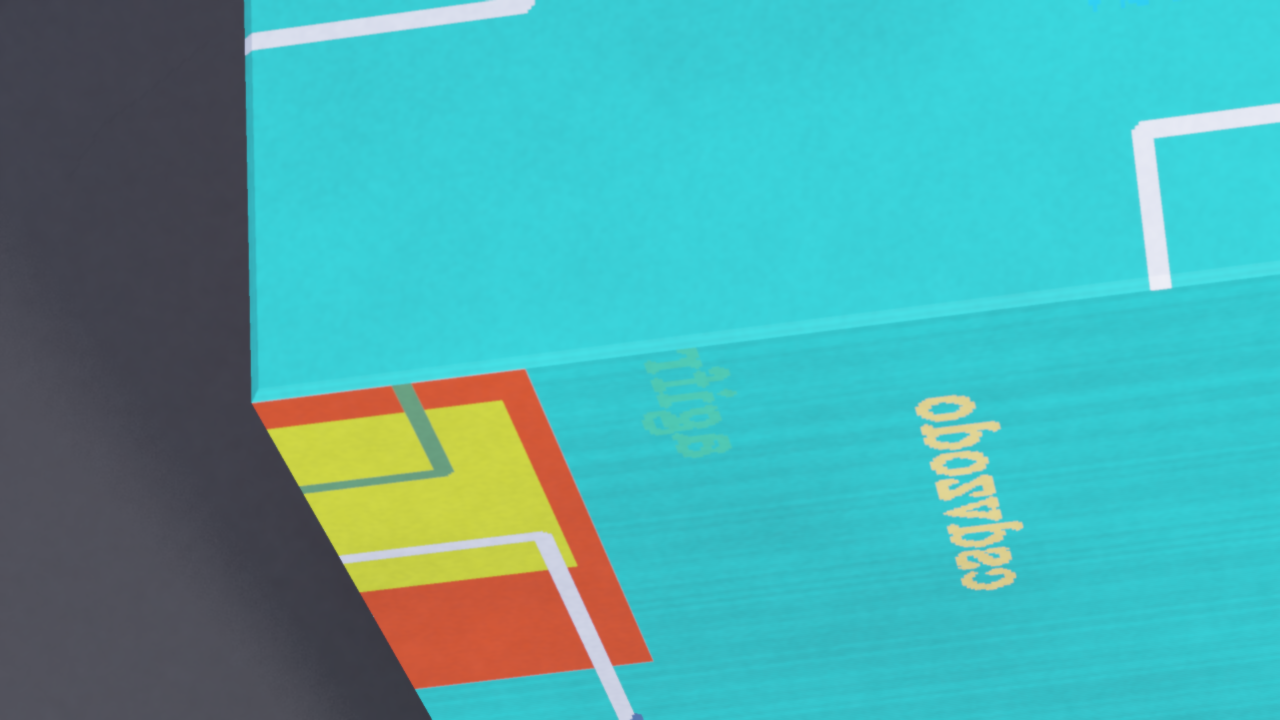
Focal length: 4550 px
How far away does the spot at (506,391) sit from the point where this was shot, in millimetres? Just the number. Answer: 373
Estimate the distance from the camera to the spot at (287,335). Use millimetres. Just the number. Answer: 373
Give me the range from the camera to the spot at (902,368). Use millimetres. Just the number. Answer: 373
